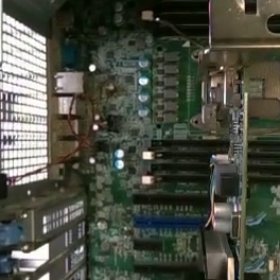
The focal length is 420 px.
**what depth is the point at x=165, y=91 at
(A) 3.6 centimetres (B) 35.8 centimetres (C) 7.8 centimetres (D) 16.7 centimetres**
(B) 35.8 centimetres

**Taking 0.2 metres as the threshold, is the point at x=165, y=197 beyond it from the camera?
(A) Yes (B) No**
(A) Yes

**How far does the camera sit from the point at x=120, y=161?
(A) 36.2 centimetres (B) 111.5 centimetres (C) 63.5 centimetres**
(A) 36.2 centimetres

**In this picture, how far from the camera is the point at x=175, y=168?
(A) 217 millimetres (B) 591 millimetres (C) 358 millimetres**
(C) 358 millimetres

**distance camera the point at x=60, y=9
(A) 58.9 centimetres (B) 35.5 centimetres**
(B) 35.5 centimetres

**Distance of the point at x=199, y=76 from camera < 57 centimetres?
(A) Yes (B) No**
(A) Yes

